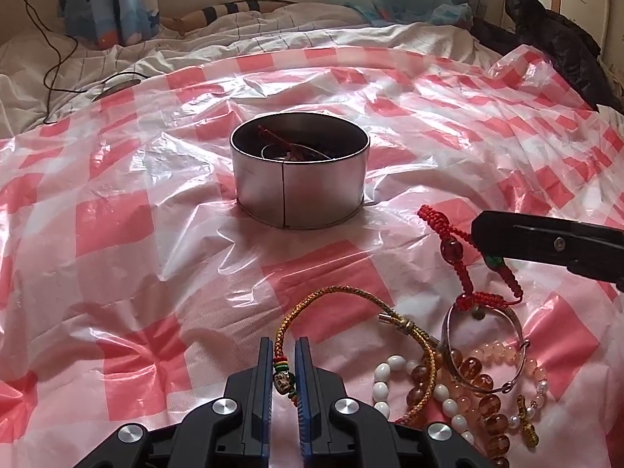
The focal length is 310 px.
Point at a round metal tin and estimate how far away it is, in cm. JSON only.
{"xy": [299, 176], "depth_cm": 17.5}
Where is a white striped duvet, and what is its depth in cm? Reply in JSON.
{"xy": [231, 47], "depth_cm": 53.4}
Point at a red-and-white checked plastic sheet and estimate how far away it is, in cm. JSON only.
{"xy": [83, 224], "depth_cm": 18.0}
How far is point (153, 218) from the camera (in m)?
0.189
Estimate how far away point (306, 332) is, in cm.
15.1
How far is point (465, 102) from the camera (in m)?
0.374
